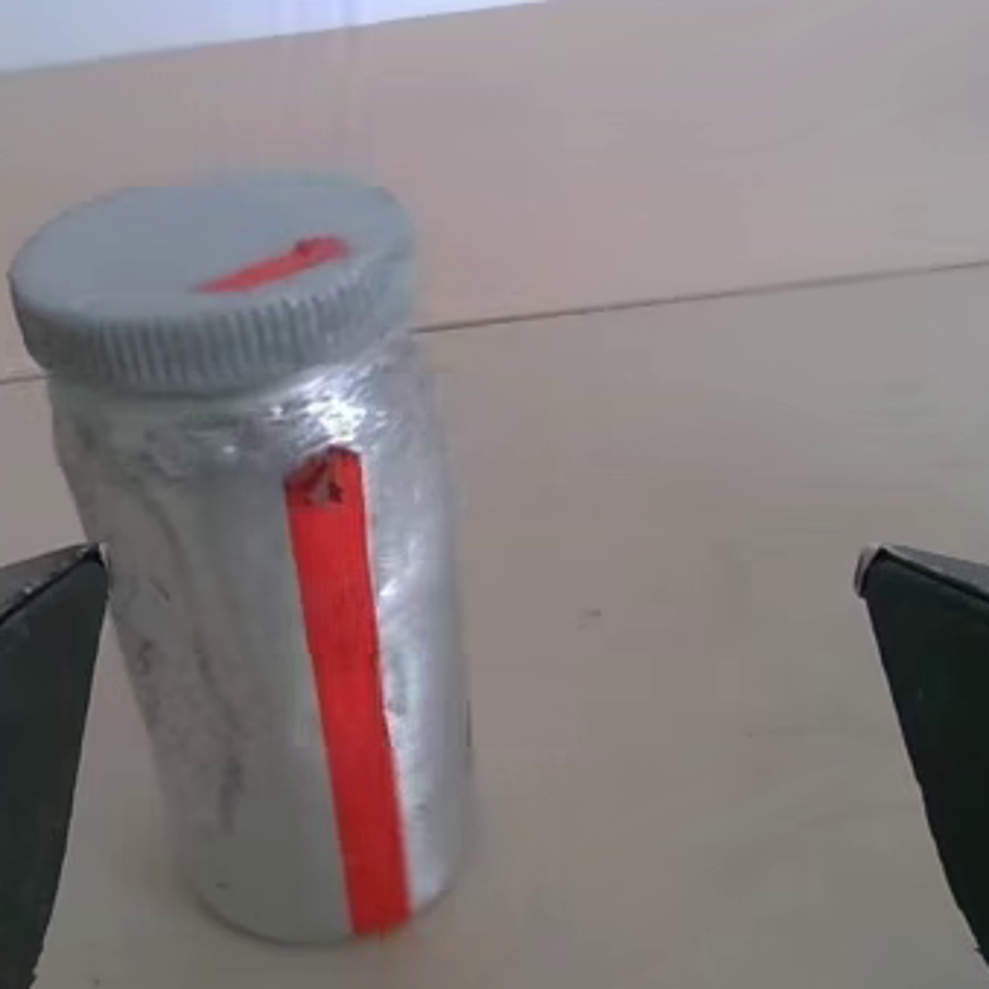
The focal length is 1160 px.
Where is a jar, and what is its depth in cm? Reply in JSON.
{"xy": [278, 663], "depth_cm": 14.9}
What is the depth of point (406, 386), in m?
0.146
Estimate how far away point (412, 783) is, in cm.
16.8
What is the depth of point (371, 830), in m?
0.167
